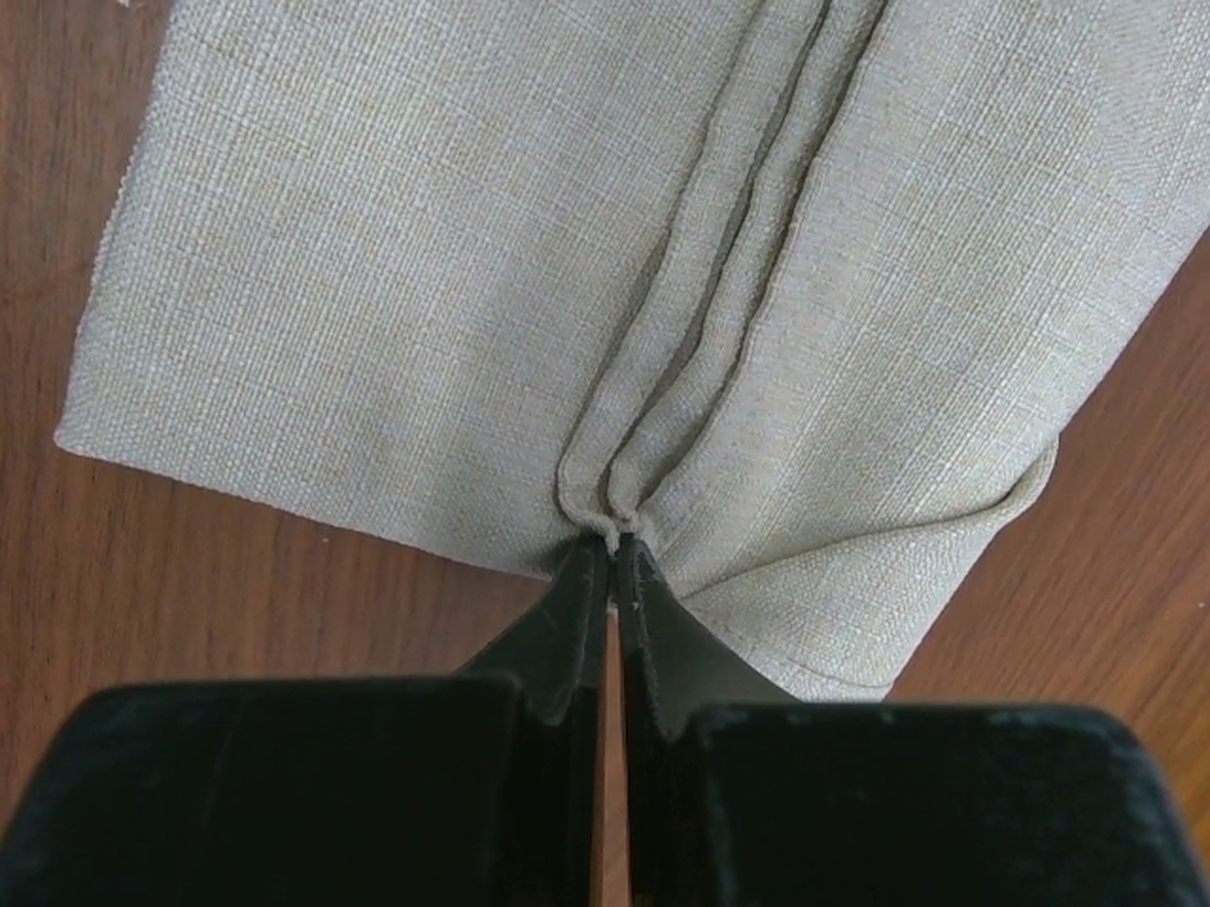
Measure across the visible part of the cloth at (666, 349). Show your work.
Real size ~ 18.8 cm
Edge pixels: (78, 349), (1120, 349)
Size in the image = 1120 - 78 = 1042 px
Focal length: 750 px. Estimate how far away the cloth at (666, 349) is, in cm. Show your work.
Distance = focal length * real size / size in the image = 750 * 18.8 / 1042 = 13.5 cm
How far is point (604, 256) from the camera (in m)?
0.13
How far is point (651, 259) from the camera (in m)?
0.13
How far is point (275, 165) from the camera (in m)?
0.11
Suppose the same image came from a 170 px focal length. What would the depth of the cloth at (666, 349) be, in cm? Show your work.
Distance = focal length * real size / size in the image = 170 * 18.8 / 1042 = 3.1 cm
